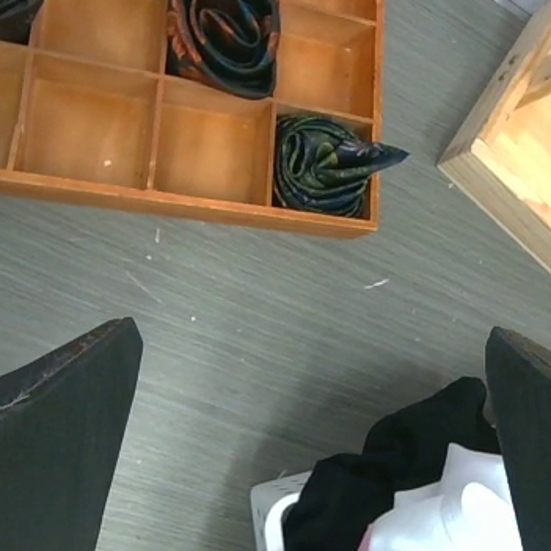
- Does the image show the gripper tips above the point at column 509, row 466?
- Yes.
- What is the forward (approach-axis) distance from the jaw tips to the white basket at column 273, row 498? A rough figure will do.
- Estimated 6 cm.
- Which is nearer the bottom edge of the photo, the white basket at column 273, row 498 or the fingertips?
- The white basket at column 273, row 498 is closer to the bottom edge than the fingertips.
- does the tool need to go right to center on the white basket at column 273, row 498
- No
